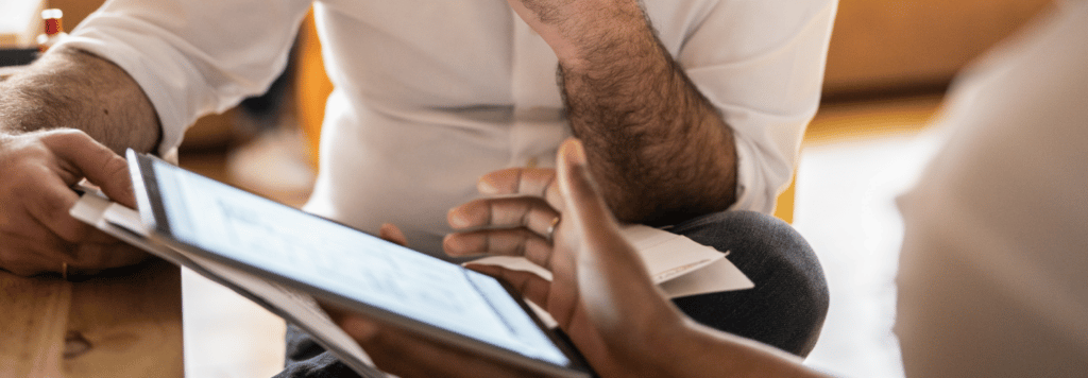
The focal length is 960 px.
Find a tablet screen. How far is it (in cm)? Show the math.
Pixel: (343, 263)
Edges: (156, 191), (568, 361)
Size in pixels = √((568 − 156)² + (361 − 191)²) = 446 px
Physical size ≈ 21.0 cm
Distance from the camera = focal length × physical size / size in pixels = 960 × 21.0 / 446 = 45.2 cm
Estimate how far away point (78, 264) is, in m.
0.55
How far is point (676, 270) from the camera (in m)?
0.60
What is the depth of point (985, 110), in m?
0.34
